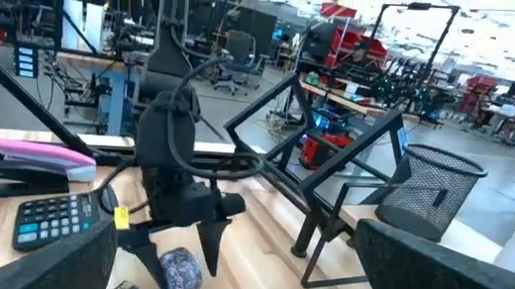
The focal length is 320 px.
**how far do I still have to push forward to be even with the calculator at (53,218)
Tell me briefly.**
33.3 centimetres forward.

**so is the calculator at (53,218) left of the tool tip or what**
Yes.

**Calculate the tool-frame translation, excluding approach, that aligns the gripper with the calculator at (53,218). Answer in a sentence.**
Move the gripper 24.5 centimetres left and 17.3 centimetres down.

